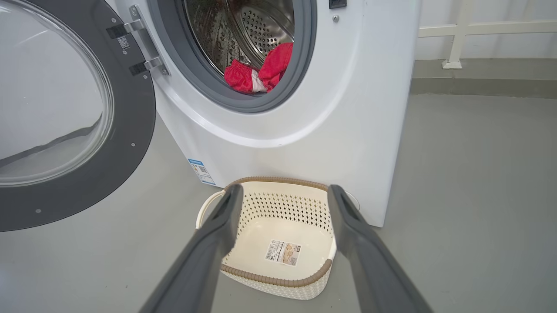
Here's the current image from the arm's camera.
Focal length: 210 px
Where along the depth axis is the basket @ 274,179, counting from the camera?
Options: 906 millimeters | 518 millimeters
518 millimeters
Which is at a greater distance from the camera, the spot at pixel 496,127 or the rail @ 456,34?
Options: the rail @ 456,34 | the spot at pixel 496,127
the rail @ 456,34
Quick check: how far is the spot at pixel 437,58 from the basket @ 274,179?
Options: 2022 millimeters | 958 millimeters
958 millimeters
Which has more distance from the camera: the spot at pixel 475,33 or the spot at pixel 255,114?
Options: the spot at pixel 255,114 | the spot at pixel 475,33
the spot at pixel 475,33
